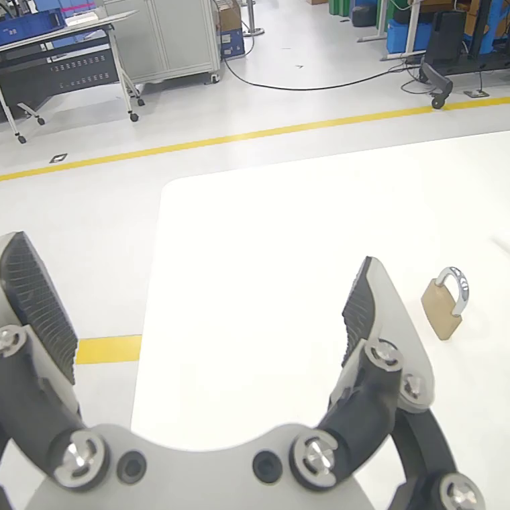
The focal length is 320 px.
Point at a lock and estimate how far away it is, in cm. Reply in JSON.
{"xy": [444, 305], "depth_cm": 27.3}
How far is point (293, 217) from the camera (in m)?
0.423
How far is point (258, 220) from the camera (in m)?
0.431
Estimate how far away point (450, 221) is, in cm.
37.1
